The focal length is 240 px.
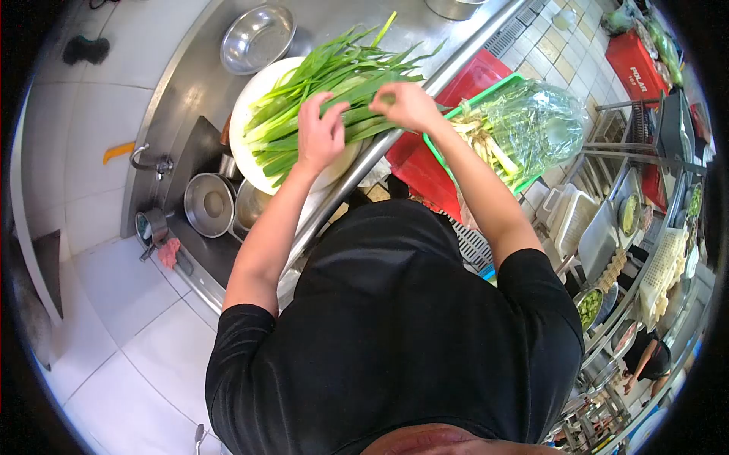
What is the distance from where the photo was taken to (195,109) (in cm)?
60.2

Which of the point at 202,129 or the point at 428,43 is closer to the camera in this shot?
the point at 428,43

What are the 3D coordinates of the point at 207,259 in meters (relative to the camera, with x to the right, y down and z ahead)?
(-0.737, 0.209, 0.899)

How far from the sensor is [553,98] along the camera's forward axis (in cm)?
50.2

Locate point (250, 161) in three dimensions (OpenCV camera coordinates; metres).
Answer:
(-0.289, -0.135, 0.528)

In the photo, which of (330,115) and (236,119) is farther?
(236,119)

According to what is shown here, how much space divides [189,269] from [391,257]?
904 mm

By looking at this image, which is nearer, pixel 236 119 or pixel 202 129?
pixel 236 119

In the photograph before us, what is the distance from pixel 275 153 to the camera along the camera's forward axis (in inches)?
20.25

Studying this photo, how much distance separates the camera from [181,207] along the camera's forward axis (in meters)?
0.87

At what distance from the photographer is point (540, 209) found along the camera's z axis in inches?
44.61

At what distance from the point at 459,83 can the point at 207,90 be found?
0.91 m

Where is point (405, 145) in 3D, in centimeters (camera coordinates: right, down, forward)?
(14.9, -25.7, 83.5)

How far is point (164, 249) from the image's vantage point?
723 mm

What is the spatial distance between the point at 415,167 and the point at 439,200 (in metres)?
0.16

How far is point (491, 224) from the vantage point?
34.7 cm

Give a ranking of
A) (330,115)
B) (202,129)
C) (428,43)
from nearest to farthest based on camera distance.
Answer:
(330,115) → (428,43) → (202,129)

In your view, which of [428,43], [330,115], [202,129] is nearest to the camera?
[330,115]

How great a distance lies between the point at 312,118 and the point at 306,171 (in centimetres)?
9.8

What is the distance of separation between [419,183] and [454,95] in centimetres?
37.7

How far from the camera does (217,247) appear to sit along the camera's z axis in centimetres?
90.1

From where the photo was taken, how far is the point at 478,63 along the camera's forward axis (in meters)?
0.71

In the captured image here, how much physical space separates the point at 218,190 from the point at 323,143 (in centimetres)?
72.4
